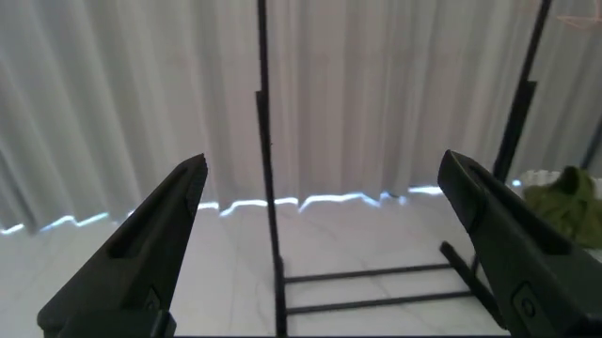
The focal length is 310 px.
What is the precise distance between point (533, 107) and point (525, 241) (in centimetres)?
182.7

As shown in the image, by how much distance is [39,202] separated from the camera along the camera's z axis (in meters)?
1.415

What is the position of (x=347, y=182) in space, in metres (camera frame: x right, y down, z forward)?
(0.246, 0.068, 1.621)

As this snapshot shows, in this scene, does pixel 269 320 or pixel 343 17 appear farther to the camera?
pixel 343 17

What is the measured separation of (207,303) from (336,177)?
85.4 centimetres

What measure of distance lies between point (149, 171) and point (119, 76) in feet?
1.462

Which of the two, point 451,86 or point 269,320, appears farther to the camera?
point 451,86

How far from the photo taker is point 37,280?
3.847ft

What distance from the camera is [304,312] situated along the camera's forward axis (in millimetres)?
1031

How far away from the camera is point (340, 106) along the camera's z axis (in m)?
1.453

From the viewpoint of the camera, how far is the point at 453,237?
4.555 feet

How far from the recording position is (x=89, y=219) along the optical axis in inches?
58.88

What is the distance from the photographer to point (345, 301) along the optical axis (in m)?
1.078

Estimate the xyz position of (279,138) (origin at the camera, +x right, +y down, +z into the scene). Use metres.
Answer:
(-0.101, -0.150, 1.477)

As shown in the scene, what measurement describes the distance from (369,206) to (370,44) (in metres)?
0.790

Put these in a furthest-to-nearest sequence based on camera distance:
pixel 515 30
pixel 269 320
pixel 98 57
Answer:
pixel 515 30 → pixel 98 57 → pixel 269 320

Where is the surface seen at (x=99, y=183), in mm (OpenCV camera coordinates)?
(-947, 66, 1420)

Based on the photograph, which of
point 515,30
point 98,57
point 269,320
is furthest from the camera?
point 515,30

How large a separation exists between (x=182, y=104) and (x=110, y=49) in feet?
1.135

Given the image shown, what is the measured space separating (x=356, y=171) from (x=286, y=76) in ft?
1.978

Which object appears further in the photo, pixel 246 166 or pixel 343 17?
pixel 246 166

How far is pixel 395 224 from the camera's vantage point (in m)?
1.473

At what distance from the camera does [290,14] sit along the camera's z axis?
4.113ft
